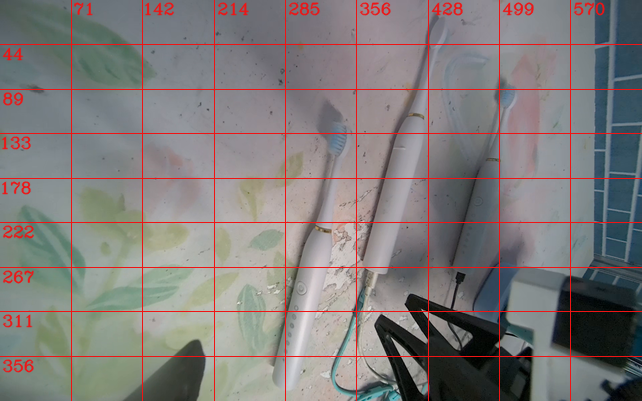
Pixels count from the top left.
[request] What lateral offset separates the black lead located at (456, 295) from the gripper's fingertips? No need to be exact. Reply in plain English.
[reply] I need to move sideways to line up with the black lead located at (456, 295), and the move is 21 centimetres right.
